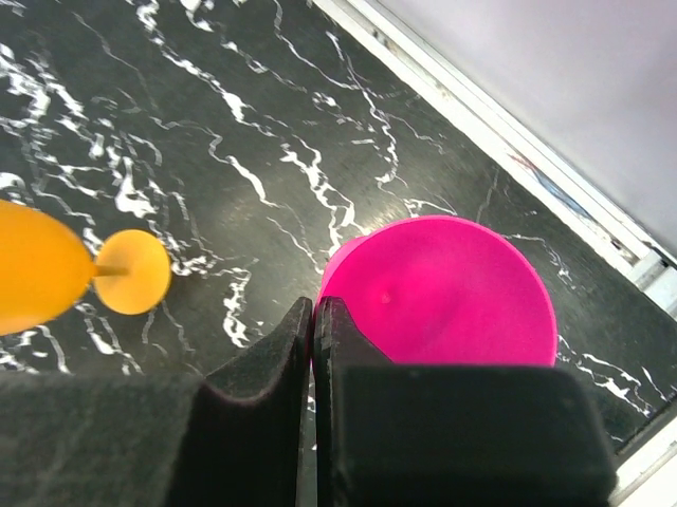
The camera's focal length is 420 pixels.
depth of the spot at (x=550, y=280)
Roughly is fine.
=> 0.31 meters.
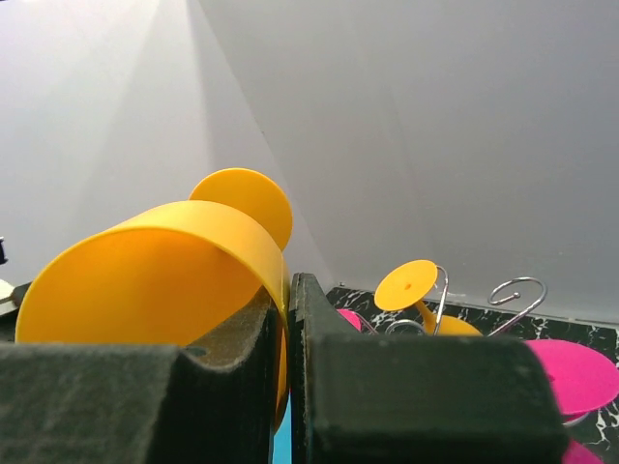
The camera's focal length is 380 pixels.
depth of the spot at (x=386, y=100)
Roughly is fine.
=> 0.76 meters.
